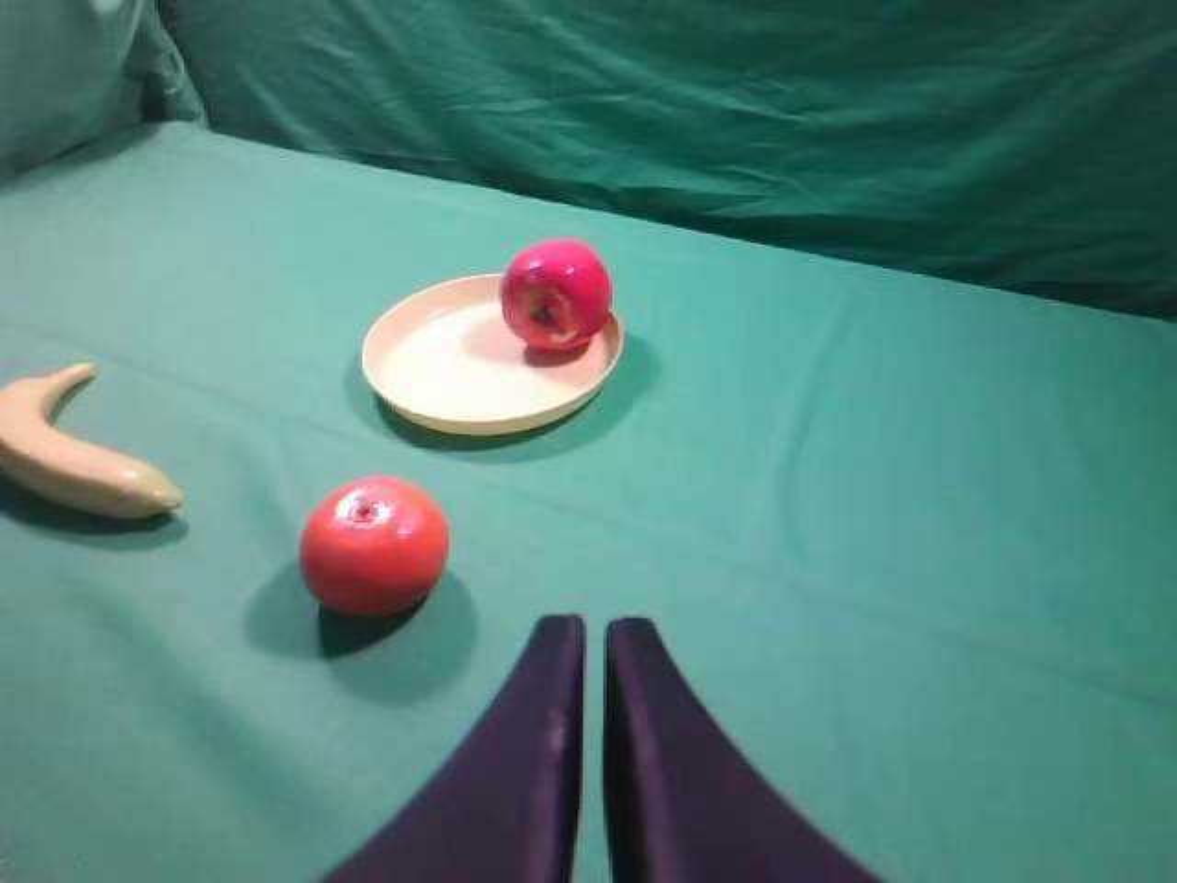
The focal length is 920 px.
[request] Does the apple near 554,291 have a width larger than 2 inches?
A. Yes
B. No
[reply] A
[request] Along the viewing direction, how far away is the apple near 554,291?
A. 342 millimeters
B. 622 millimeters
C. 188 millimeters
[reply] B
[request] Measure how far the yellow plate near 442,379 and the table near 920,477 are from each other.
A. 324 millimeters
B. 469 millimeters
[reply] A
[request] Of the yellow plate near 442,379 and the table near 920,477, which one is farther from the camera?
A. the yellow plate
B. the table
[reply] A
